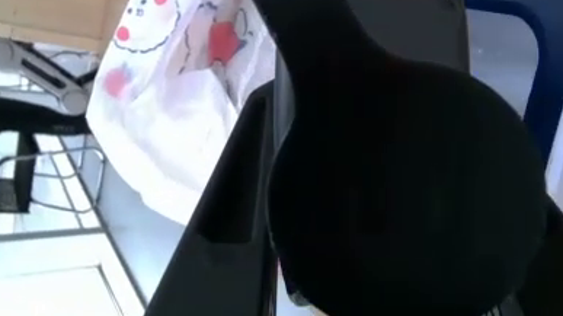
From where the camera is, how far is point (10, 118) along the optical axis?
2766 millimetres

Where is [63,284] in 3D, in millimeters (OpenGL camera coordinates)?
(-1259, -730, -2892)

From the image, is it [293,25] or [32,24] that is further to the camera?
[32,24]

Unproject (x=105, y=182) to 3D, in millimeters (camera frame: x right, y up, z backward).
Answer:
(-1099, -150, -3078)

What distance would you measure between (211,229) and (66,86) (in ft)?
6.803

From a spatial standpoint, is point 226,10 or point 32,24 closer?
point 226,10

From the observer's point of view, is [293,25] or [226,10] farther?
[226,10]

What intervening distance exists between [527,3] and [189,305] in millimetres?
114

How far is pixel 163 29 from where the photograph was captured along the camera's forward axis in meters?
0.363

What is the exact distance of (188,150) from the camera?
36.8 cm

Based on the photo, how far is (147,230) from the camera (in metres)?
2.496

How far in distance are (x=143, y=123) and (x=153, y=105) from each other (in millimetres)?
17

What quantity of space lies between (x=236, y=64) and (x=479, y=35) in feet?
0.843

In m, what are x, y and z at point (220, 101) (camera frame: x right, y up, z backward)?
(-0.046, 0.044, -0.366)

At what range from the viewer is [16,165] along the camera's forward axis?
3059 millimetres

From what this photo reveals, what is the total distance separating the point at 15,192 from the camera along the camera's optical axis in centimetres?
311.5

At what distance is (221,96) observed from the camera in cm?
36.6

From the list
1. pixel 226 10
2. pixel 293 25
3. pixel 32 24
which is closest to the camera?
pixel 293 25

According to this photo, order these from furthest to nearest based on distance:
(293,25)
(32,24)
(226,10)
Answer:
(32,24), (226,10), (293,25)

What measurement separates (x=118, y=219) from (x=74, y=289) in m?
0.476

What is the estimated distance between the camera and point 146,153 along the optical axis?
34.9cm

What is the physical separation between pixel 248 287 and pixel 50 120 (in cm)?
308.1

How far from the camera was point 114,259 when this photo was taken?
111.53 inches
